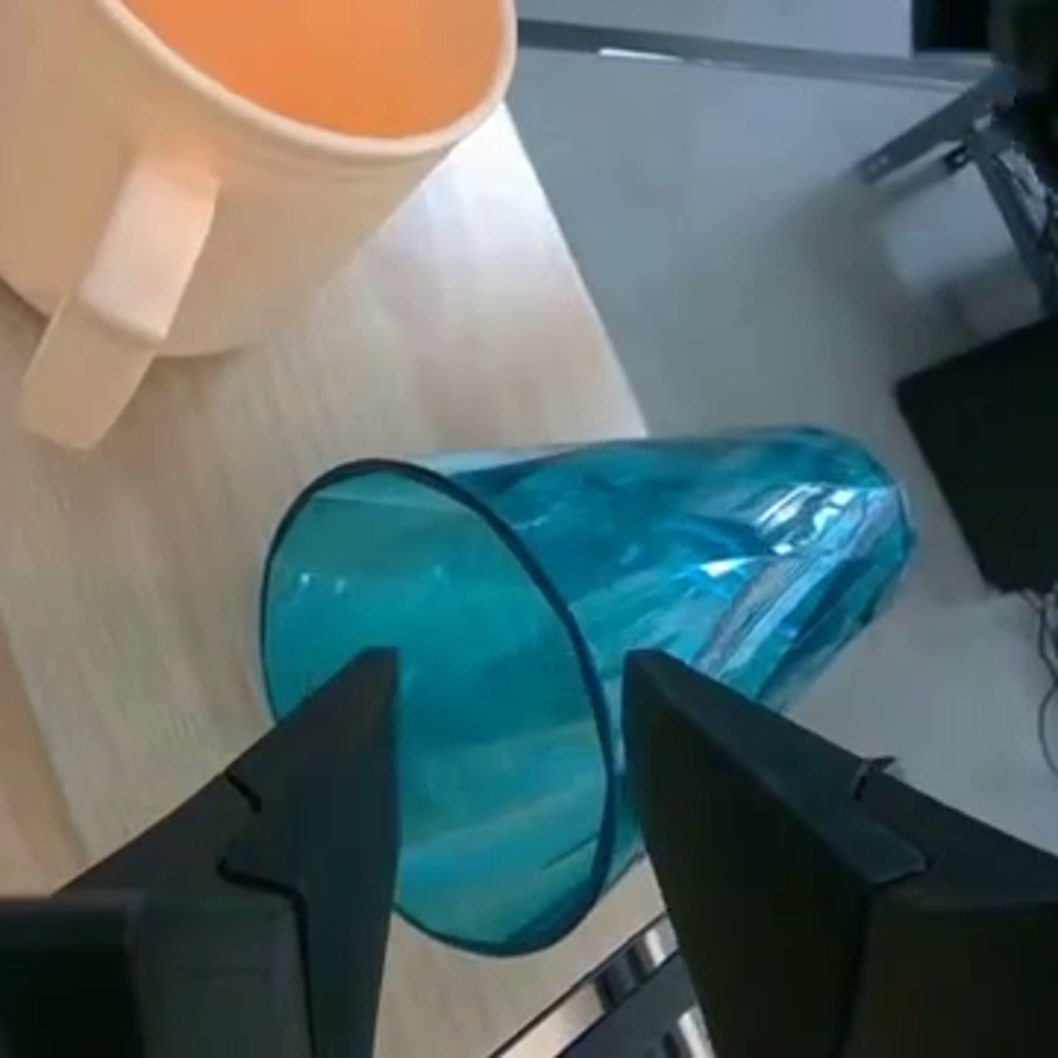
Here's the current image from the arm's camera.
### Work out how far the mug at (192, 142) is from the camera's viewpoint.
roughly 137 millimeters

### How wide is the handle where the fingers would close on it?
roughly 13 millimeters

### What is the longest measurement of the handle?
roughly 50 millimeters

